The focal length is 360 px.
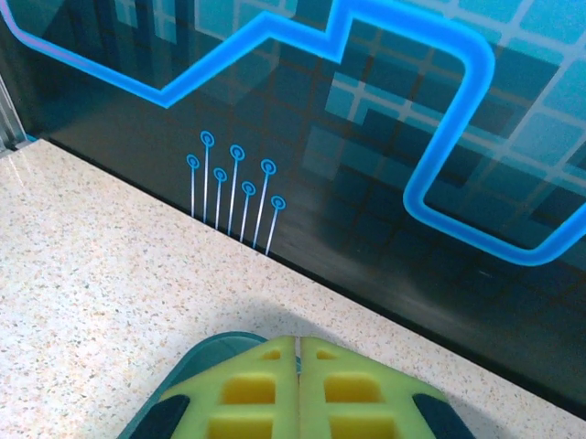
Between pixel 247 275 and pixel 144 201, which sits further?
pixel 144 201

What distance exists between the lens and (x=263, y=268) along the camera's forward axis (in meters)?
0.427

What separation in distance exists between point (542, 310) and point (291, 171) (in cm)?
26.4

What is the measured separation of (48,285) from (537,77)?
0.456 m

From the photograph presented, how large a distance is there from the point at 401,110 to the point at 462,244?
13.4 centimetres

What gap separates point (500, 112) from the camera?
24.2 cm

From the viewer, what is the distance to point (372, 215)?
34.1 centimetres

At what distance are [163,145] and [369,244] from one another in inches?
10.06

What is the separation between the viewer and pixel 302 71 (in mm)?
285

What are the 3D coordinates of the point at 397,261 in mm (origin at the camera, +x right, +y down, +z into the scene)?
(104, 38, 362)

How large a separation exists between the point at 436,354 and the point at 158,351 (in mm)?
291

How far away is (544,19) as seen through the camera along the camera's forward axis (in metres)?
0.204

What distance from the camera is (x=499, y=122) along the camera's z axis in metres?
0.246

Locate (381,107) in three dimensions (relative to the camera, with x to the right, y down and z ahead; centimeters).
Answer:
(6.7, -8.9, 27.5)

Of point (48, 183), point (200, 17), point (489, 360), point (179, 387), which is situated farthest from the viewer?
point (48, 183)

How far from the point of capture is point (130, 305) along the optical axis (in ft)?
1.202

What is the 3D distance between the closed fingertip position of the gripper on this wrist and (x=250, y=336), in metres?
0.218

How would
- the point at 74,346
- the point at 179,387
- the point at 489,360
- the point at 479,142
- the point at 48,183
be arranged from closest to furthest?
the point at 179,387, the point at 479,142, the point at 74,346, the point at 489,360, the point at 48,183

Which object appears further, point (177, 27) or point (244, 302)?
point (244, 302)

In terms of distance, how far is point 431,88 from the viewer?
25.1 centimetres

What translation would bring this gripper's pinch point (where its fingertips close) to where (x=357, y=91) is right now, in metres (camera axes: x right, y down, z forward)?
(0.047, -0.136, 0.183)

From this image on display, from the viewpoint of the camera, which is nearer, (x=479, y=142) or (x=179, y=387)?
(x=179, y=387)

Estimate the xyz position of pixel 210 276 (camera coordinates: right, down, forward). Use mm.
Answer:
(-95, 61, 407)

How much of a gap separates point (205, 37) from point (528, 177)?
280mm

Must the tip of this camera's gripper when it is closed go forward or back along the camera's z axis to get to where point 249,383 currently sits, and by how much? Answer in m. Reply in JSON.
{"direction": "back", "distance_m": 0.020}

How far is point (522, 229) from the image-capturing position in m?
0.285

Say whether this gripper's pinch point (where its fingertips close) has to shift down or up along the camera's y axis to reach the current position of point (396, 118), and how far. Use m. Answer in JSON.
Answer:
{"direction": "up", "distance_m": 0.115}
